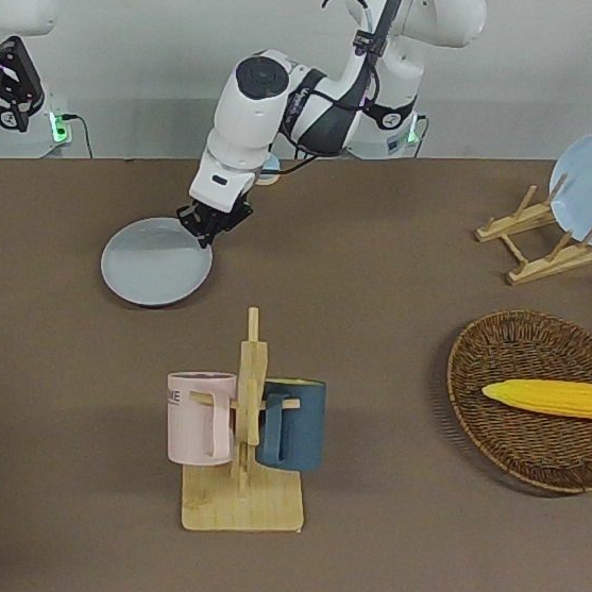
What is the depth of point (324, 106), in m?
0.88
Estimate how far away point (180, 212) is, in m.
1.02
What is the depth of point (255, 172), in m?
0.93
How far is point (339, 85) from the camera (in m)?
0.89
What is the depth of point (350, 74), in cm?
87.7
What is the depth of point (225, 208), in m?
0.91
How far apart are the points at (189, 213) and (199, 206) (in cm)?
2.1
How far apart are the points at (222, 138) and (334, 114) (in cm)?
15.4
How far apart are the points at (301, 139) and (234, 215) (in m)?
0.20
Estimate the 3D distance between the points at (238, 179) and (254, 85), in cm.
14.2
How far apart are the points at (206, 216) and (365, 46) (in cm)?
33.9
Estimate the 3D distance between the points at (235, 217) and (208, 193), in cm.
17.1
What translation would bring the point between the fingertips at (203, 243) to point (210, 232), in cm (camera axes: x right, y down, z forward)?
1.3, -1.8, -3.5
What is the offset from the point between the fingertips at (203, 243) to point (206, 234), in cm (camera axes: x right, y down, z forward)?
0.6, -1.3, -4.5
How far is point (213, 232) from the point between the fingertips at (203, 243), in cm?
4.8
